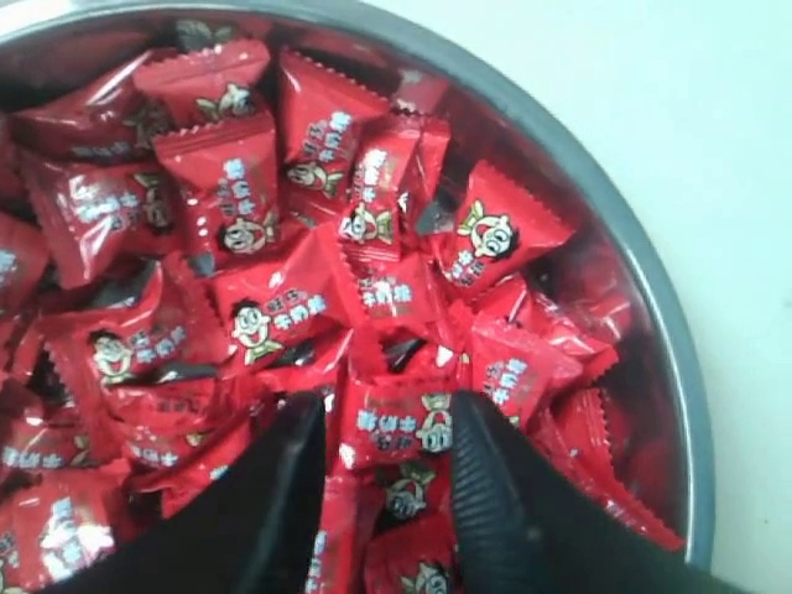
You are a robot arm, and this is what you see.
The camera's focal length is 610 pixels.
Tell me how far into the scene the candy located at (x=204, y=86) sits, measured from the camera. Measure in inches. ~5.5in.
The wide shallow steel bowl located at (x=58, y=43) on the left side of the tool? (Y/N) Y.
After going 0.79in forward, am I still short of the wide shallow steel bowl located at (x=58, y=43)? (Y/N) Y.
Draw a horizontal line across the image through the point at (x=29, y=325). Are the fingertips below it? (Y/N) Y.
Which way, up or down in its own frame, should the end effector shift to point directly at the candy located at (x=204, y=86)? Up.
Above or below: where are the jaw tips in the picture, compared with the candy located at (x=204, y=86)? Below.
